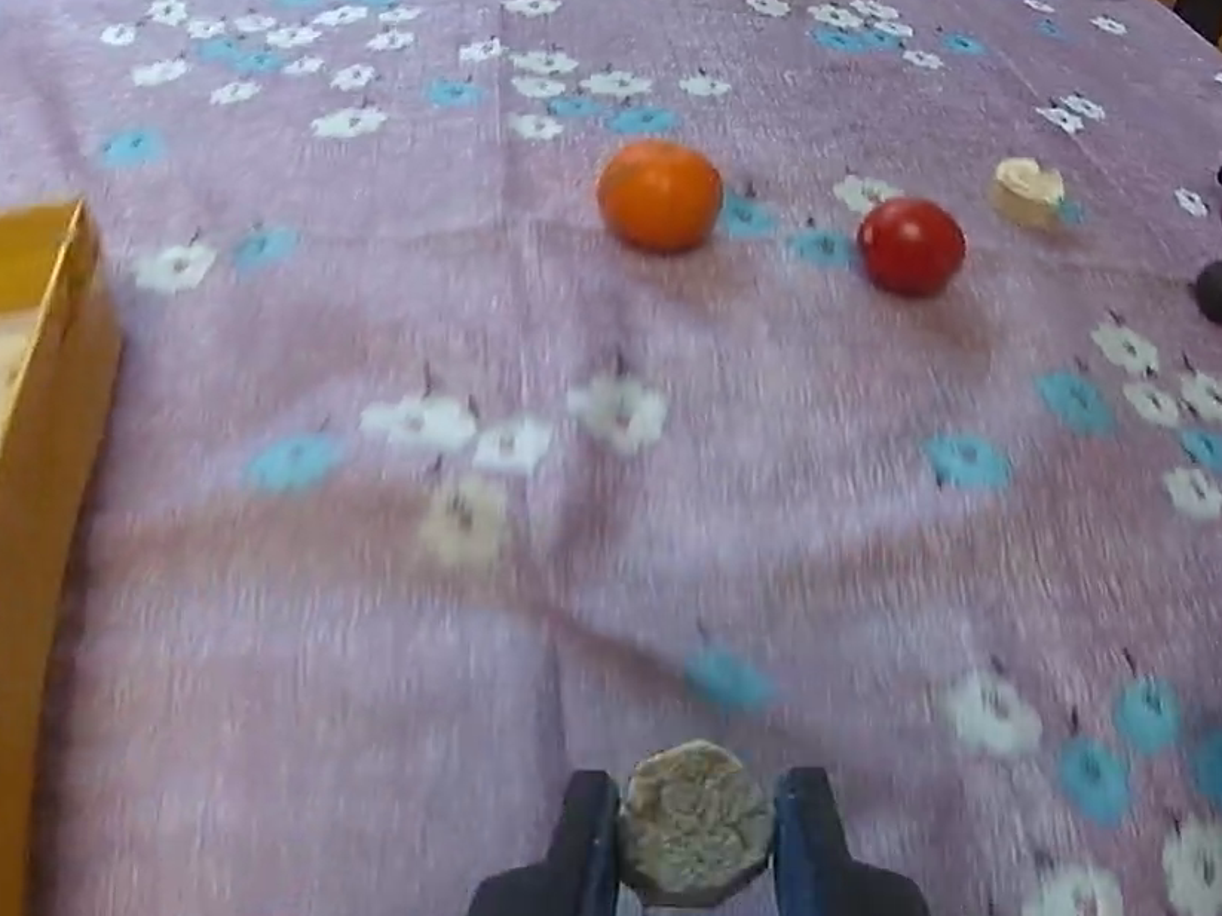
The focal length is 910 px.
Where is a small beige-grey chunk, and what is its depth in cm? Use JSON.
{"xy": [692, 835], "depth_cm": 11.6}
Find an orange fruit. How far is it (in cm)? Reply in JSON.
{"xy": [659, 192], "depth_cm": 23.8}
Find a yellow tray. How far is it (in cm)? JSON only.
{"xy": [33, 272], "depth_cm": 19.3}
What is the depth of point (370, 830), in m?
0.153
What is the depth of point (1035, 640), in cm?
19.8
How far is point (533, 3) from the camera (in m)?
0.359
